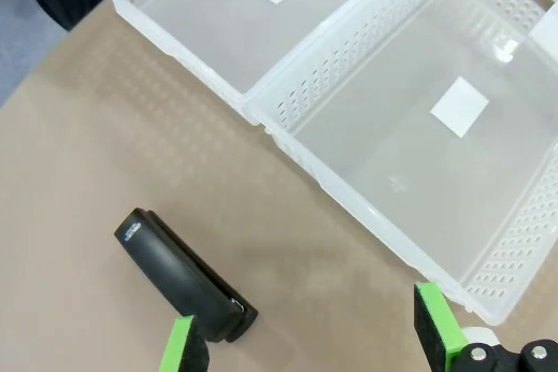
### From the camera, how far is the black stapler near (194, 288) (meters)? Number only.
0.24

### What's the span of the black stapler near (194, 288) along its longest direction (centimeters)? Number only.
12

